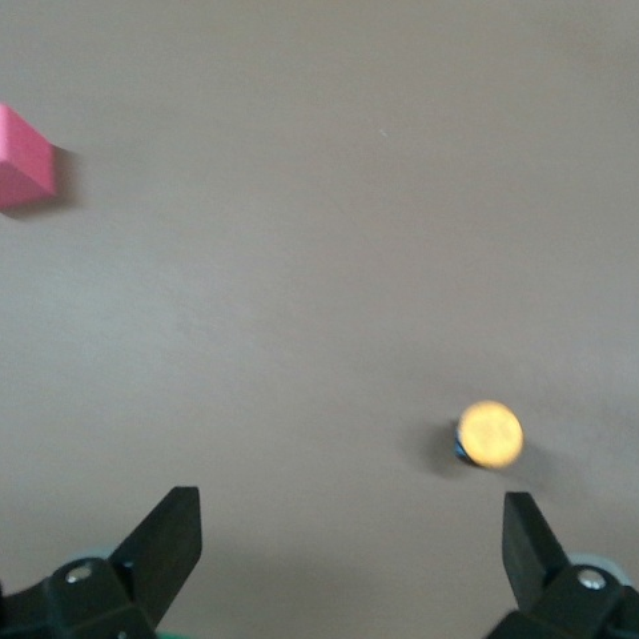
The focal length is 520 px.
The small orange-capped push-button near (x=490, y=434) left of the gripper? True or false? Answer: False.
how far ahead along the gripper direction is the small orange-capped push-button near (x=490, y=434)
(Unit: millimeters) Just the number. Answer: 130
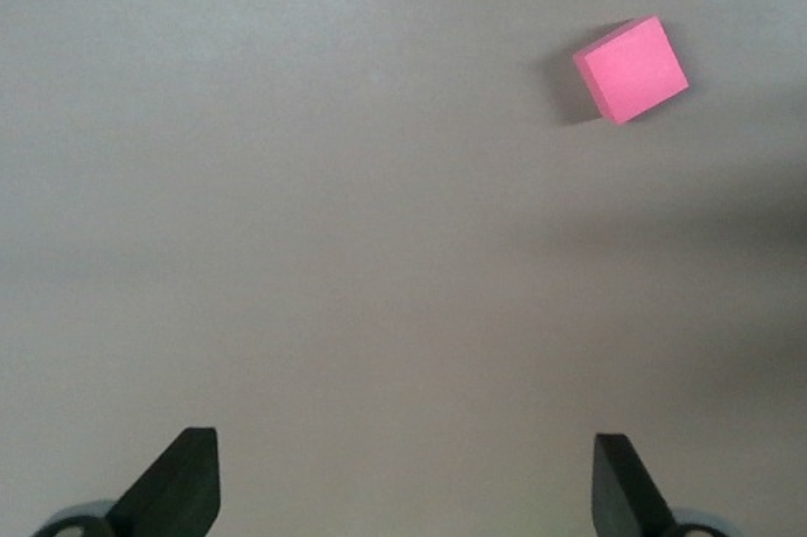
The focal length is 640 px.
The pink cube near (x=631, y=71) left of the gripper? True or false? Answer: False.
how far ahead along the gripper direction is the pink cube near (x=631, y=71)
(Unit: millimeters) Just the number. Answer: 326
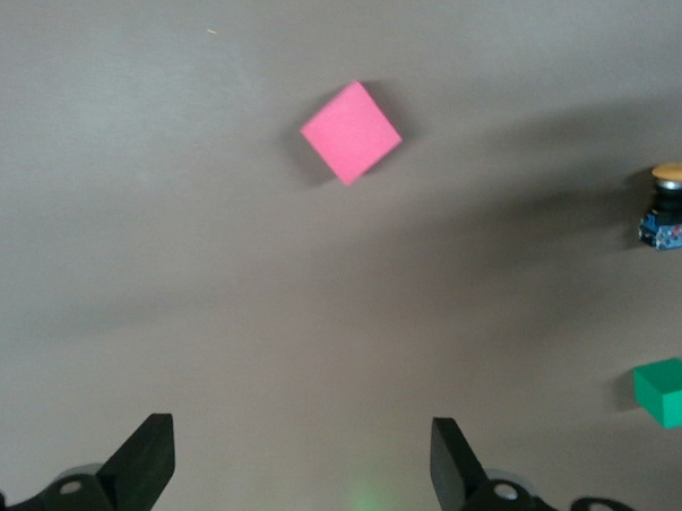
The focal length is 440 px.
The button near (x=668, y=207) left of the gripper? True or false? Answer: False.
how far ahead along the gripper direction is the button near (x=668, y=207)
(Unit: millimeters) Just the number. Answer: 257
